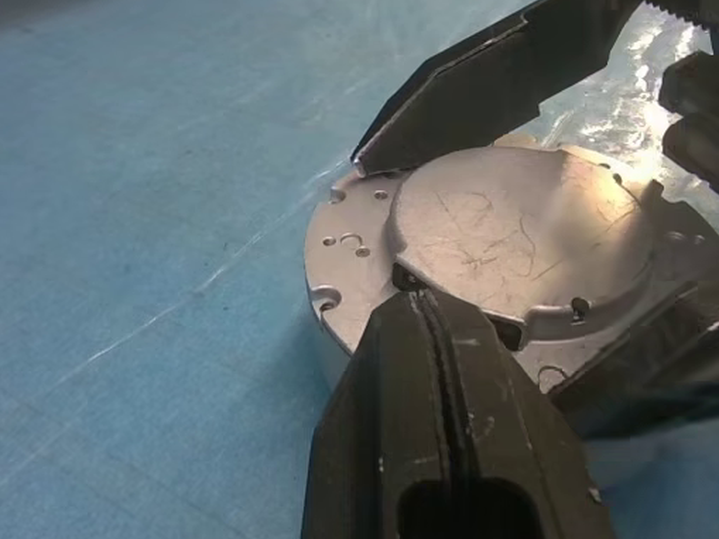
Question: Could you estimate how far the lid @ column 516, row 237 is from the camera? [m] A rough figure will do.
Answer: 0.12 m.

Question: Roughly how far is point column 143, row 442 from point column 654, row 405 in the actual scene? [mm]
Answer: 110 mm.

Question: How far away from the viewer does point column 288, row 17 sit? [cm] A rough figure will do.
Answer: 34 cm.

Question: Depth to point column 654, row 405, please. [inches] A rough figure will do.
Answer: 3 in.

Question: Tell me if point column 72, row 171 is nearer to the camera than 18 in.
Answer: Yes.

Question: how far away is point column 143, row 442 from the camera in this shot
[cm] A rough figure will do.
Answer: 13 cm.

